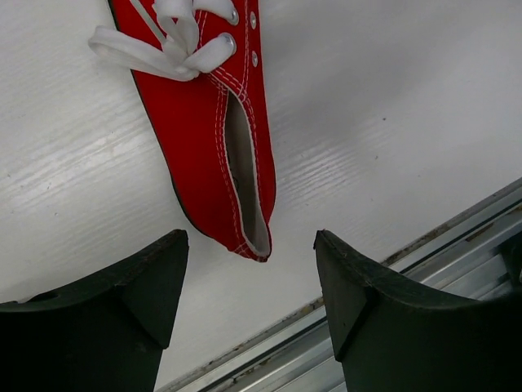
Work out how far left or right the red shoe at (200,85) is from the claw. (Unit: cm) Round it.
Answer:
left 3 cm
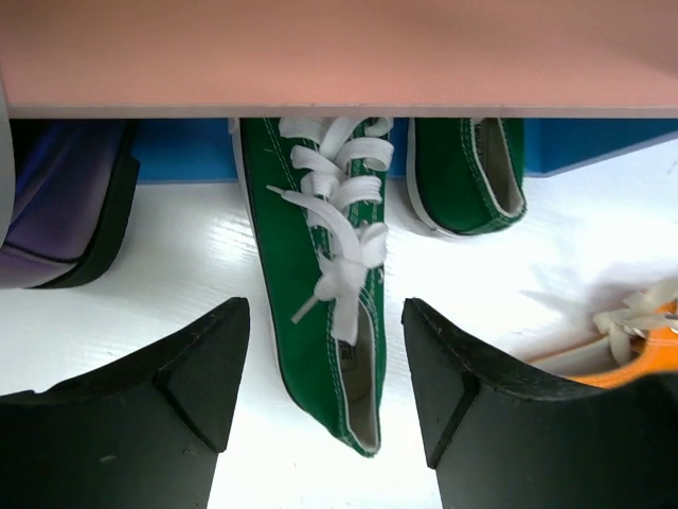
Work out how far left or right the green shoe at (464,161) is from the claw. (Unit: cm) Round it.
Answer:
right 7 cm
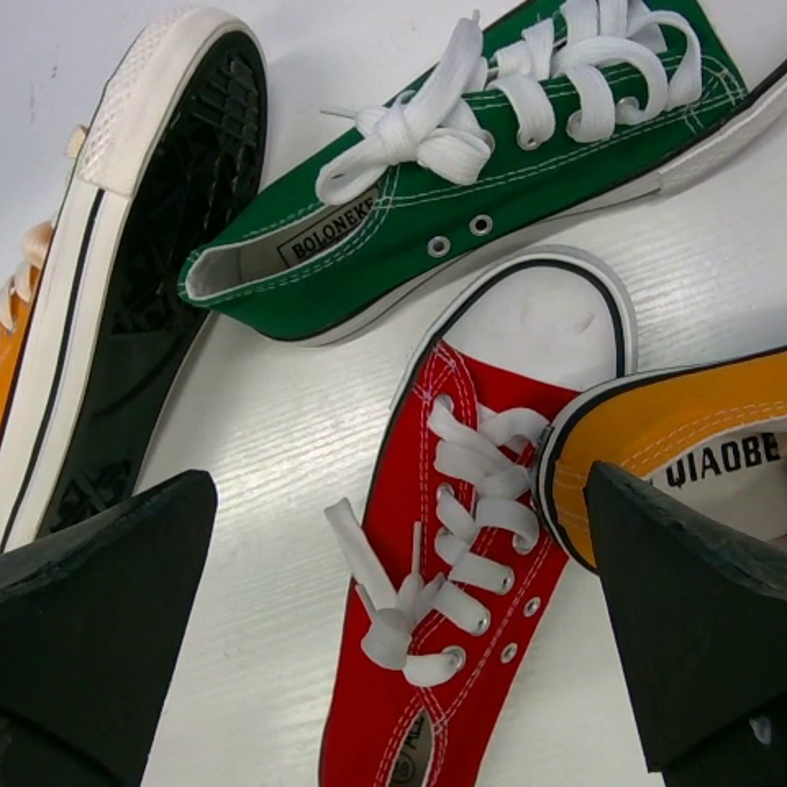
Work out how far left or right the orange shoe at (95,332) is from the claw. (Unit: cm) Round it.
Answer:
left 11 cm
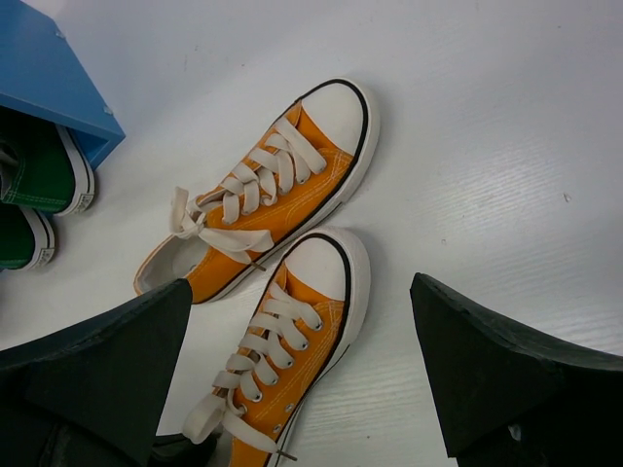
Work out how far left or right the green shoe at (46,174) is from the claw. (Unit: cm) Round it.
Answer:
left 26 cm
